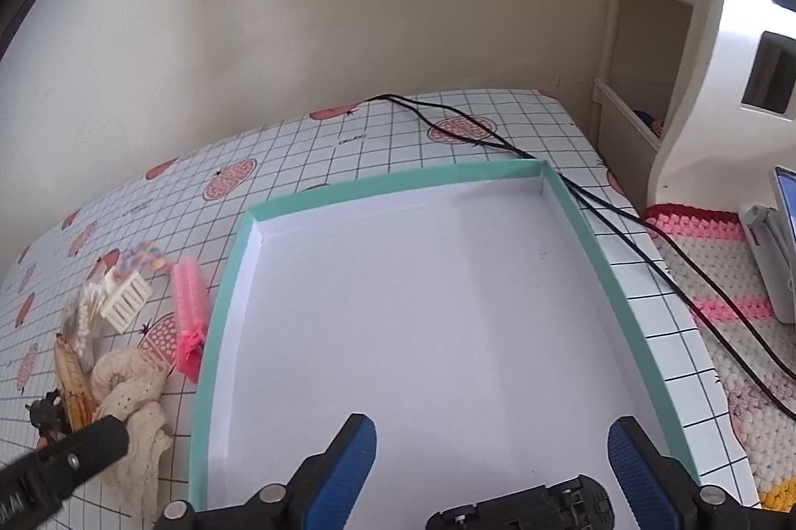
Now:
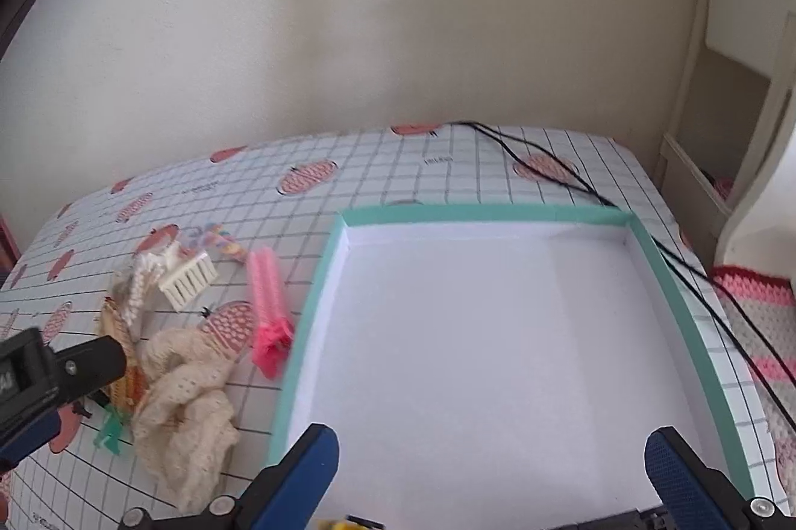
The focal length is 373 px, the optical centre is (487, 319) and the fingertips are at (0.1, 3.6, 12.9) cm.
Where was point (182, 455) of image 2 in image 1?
[127, 467]
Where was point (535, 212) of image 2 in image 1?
[441, 175]
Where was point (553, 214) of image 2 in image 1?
[458, 174]
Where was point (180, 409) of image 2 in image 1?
[123, 425]
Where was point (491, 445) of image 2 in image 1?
[393, 426]
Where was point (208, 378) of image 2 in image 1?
[142, 392]
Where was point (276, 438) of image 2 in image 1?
[194, 439]
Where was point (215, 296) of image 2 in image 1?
[151, 312]
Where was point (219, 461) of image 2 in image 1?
[155, 468]
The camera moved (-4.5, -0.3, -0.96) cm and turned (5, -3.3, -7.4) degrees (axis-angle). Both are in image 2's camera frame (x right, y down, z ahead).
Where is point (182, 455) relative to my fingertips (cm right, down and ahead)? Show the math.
Same point in image 1: (127, 467)
Lens distortion: too large to triangulate
Estimated depth ≈ 13.0 cm
Right of the camera ≈ -15.3 cm
Down from the camera ≈ 6.8 cm
From the fingertips = (right, down, depth) - fingertips = (-15.3, 6.8, 13.0) - (0.1, 3.6, 12.9) = (-15.4, 3.2, 0.1) cm
Is that point where the fingertips would close? no
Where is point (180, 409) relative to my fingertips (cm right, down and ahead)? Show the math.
Same point in image 1: (123, 425)
Lens distortion: too large to triangulate
Estimated depth ≈ 15.1 cm
Right of the camera ≈ -17.2 cm
Down from the camera ≈ 5.0 cm
From the fingertips = (right, down, depth) - fingertips = (-17.2, 5.0, 15.1) - (0.1, 3.6, 12.9) = (-17.3, 1.4, 2.2) cm
Is that point where the fingertips would close? no
